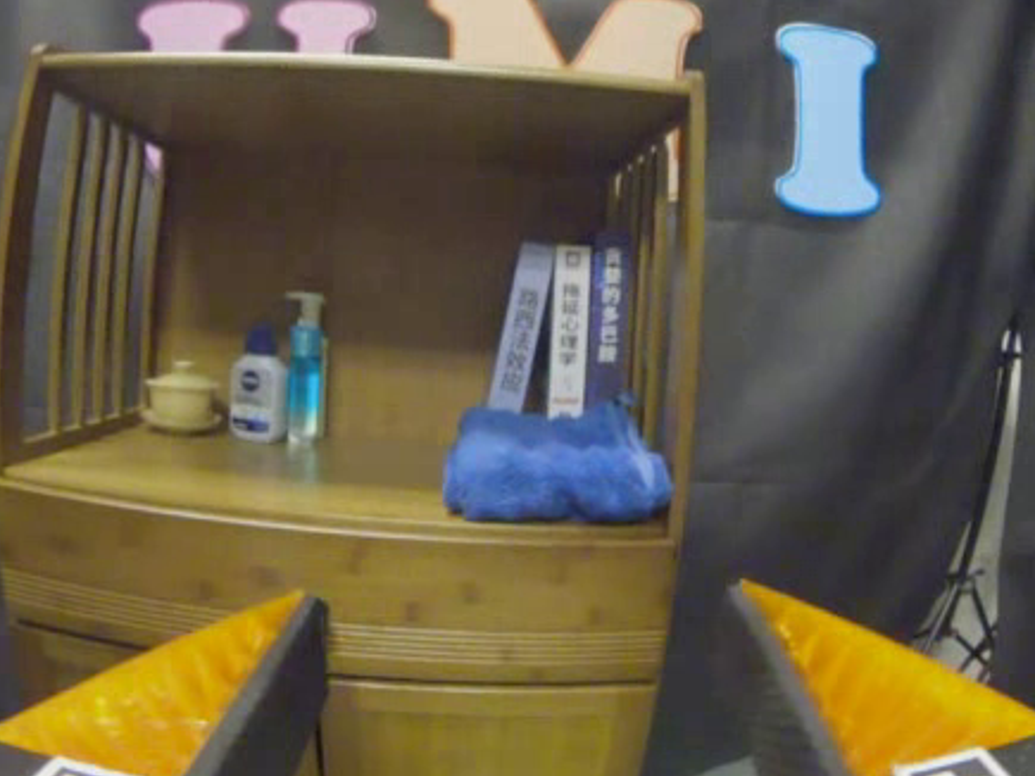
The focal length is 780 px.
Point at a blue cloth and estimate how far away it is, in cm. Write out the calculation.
Location: (541, 467)
Edges: (448, 462), (665, 462)
Size in pixels = 665 - 448 = 217 px
Real size ~ 16.4 cm
Distance = focal length * real size / size in pixels = 780 * 16.4 / 217 = 58.9 cm
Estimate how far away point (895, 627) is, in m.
1.097
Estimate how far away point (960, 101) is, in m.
1.006
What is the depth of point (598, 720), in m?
0.558
